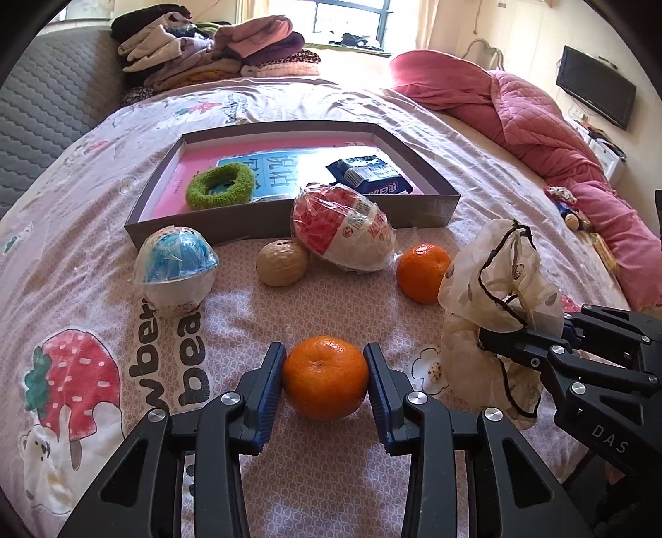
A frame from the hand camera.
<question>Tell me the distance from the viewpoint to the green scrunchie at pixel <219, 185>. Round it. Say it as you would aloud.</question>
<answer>twenty-four centimetres</answer>
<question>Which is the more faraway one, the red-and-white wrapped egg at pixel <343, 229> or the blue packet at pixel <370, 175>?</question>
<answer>the blue packet</answer>
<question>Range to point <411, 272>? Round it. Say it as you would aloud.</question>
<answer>sixteen centimetres</answer>
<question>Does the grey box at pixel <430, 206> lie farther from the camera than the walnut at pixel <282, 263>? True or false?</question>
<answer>true</answer>
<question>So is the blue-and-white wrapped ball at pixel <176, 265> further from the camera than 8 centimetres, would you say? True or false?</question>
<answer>true</answer>
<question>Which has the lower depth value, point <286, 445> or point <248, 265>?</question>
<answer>point <286, 445></answer>
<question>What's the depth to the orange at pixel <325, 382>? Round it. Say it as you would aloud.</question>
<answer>nine centimetres</answer>
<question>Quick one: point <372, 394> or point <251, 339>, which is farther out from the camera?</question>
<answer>point <251, 339></answer>
